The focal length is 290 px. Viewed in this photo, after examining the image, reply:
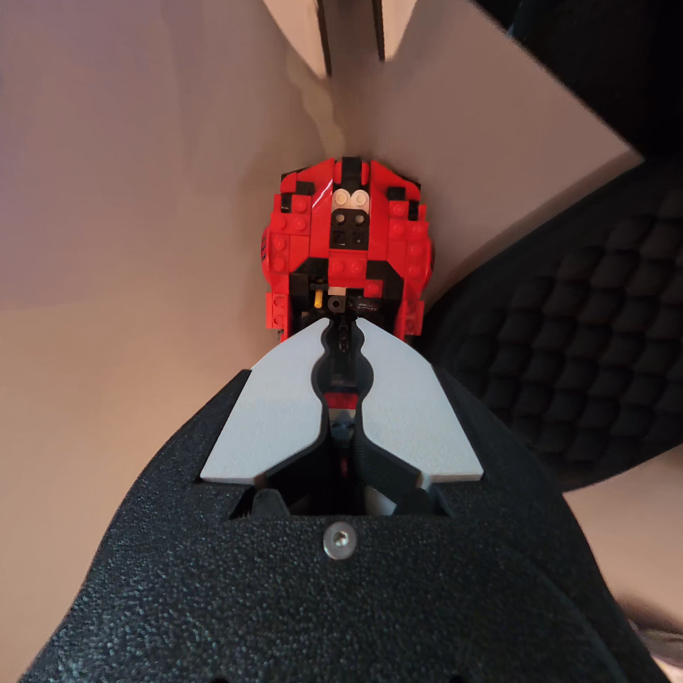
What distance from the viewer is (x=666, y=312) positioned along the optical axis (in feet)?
0.409

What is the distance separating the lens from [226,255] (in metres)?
0.146

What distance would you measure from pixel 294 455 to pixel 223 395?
3.1 centimetres

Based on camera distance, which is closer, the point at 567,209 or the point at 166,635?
the point at 166,635

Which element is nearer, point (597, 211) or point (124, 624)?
point (124, 624)

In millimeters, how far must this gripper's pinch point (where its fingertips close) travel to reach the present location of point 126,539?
109

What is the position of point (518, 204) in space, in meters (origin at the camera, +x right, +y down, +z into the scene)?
(0.084, -0.065, 0.136)

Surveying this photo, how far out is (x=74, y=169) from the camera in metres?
0.139

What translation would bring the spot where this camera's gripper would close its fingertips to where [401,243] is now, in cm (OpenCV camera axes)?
(2.6, -3.3, -2.2)

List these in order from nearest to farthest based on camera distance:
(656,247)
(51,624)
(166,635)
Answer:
(166,635) < (656,247) < (51,624)

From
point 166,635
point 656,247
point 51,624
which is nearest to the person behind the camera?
point 166,635

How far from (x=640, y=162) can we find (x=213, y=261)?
206mm

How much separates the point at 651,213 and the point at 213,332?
20.4 cm

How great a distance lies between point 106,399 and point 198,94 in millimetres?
164

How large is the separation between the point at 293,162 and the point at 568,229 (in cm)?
12.7

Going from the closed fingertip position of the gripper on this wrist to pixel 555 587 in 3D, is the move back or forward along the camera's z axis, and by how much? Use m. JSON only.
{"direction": "back", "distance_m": 0.100}

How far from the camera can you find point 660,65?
0.125 meters

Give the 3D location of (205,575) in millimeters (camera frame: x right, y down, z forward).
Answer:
(-22, 37, 46)

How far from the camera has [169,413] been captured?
0.164 metres

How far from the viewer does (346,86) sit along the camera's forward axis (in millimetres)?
129

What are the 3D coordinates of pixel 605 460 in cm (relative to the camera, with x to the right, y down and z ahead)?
(12.8, 5.8, 13.9)

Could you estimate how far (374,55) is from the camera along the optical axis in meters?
0.126

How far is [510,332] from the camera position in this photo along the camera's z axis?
0.129 meters

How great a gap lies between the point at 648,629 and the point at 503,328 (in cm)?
23.3

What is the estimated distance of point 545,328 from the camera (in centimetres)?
12.8

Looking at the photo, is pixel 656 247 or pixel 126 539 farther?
pixel 656 247

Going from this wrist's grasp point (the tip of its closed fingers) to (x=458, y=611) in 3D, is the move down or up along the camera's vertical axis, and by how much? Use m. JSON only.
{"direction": "down", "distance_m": 0.048}
